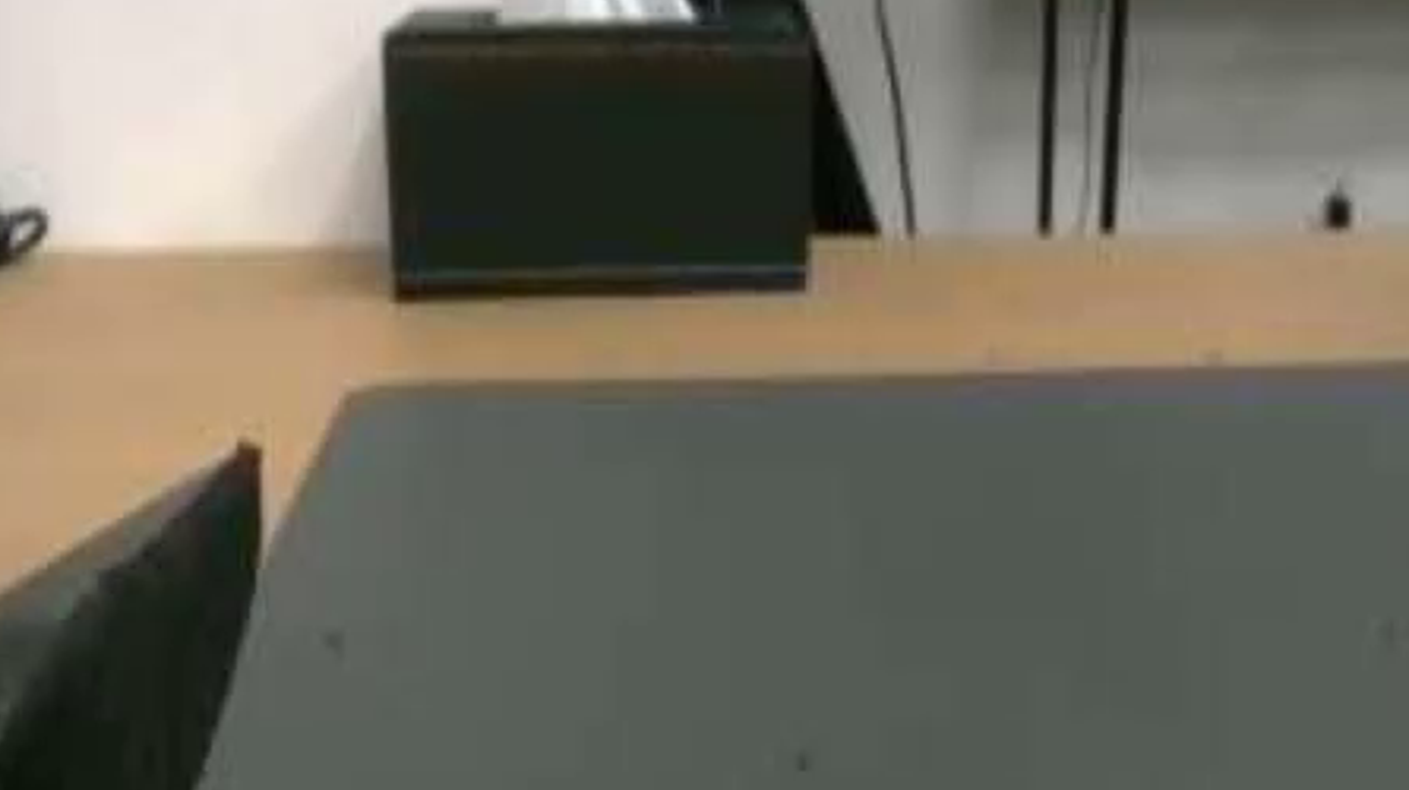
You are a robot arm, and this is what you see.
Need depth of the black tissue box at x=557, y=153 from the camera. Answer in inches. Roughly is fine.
29 in from the camera.
